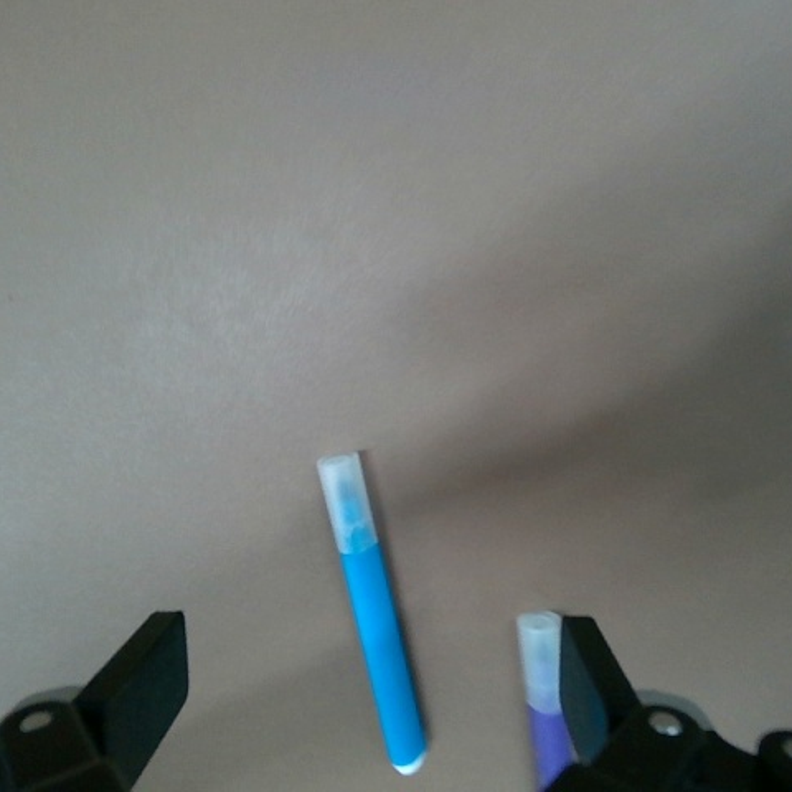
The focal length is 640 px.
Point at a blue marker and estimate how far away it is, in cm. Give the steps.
Location: (373, 636)
Opposite edges: (353, 619), (396, 609)
Apparent span = √((396 − 353)² + (619 − 609)²) = 44 px
True span ≈ 1.7 cm
Distance from the camera = focal length × true span / apparent span = 640 × 1.7 / 44 = 24.7 cm
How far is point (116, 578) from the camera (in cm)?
25.8
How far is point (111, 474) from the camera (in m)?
0.25
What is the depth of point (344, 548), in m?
0.24
